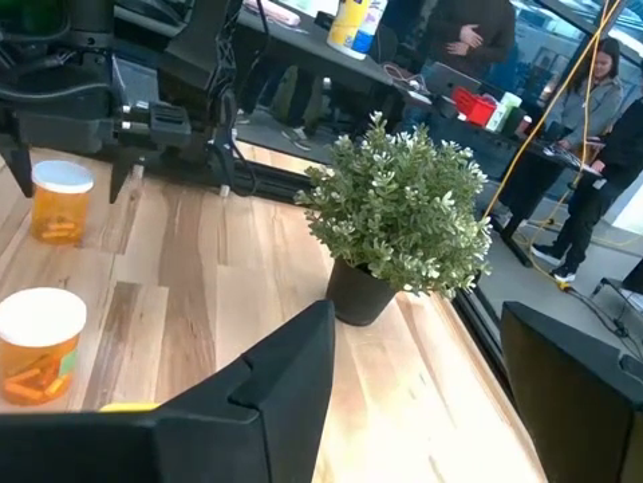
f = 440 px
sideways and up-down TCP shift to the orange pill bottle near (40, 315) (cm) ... left by 22.2 / down by 8.0
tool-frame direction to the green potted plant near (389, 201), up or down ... down
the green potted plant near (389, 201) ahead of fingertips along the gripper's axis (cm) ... 27.7
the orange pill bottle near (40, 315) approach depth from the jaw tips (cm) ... 13.7
